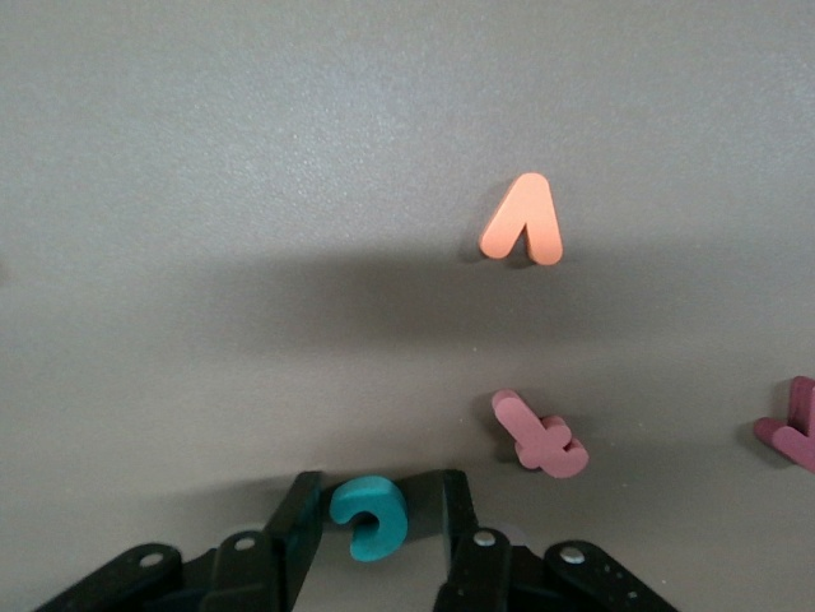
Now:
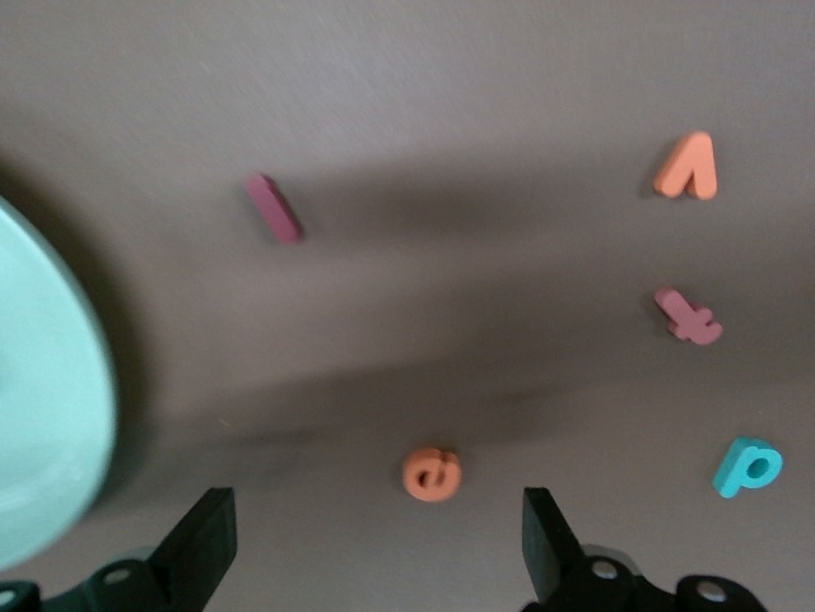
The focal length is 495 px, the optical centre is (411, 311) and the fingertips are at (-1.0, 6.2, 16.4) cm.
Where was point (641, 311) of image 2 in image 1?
[472, 423]
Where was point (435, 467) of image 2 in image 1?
out of view
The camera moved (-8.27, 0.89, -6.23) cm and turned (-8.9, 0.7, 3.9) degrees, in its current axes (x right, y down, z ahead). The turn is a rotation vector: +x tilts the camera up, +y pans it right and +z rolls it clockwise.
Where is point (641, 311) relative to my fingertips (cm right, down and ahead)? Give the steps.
Match in image 1: (472, 423)
Lens distortion: small
Without the rotation = (472, 423) rotated by (8.9, -0.7, -3.9) degrees = (469, 340)
Shift in x = 469 - 641 = -172 px
Pixels from centre = 469 - 411 = 58 px
Depth = (focal length * move right - pixels from centre * move ahead) / shift = (495 * (-8.27) - 58 * (-6.23)) / (-172) = (-4093.65 - (-361.34)) / (-172) = -3732.31 / (-172) = 21.7 cm
Right of the camera = (x - centre x) * depth / focal length = (641 - 411) * 21.7 / 495 = 10.1 cm
Down from the camera = (y - centre y) * depth / focal length = (311 - 311) * 21.7 / 495 = 0.0 cm
Offset = (right, down, depth) - fingertips = (10.1, 0.0, 21.7) - (-1.0, 6.2, 16.4) = (11.1, -6.2, 5.3) cm
Between the fingers? no
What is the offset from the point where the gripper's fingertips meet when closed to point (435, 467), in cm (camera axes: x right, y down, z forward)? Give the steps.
Match in image 1: out of view, so can't triangulate
Depth by eye ≈ 23.1 cm
Right of the camera = (x - centre x) * depth / focal length = (435 - 411) * 23.1 / 495 = 1.1 cm
Down from the camera = (y - centre y) * depth / focal length = (467 - 311) * 23.1 / 495 = 7.3 cm
Offset = (right, down, depth) - fingertips = (1.1, 7.3, 23.1) - (-1.0, 6.2, 16.4) = (2.1, 1.1, 6.7) cm
Between the fingers? no
